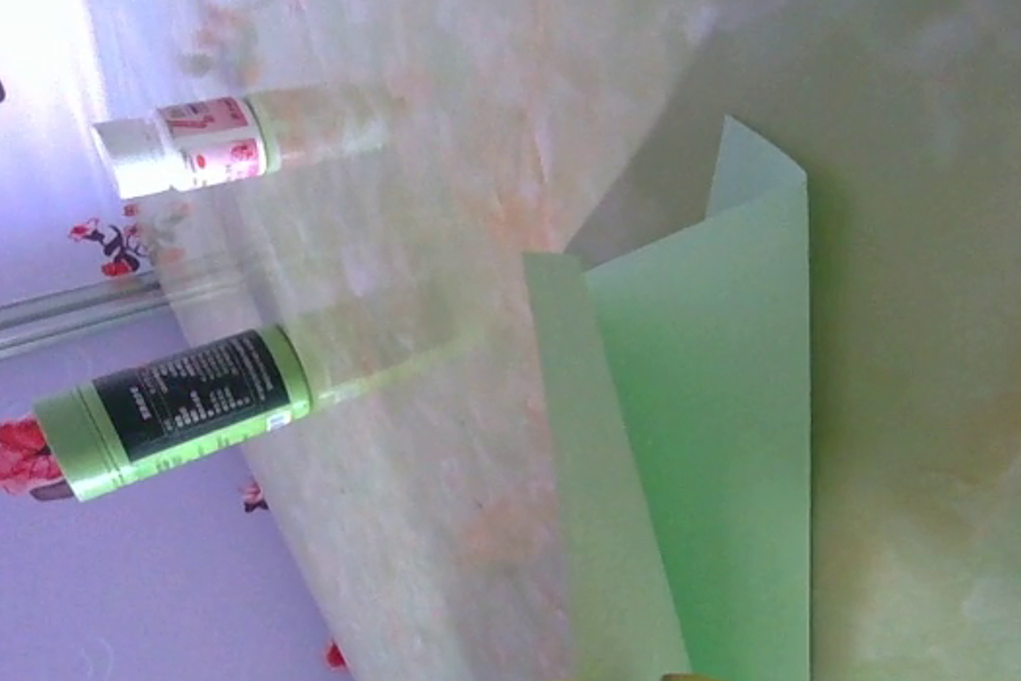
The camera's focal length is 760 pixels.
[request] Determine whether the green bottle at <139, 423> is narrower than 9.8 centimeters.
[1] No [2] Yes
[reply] [2]
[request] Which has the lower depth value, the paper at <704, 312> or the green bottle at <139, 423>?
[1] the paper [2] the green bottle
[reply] [1]
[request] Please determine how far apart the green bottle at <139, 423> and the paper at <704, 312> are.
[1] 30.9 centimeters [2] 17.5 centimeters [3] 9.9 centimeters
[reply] [1]
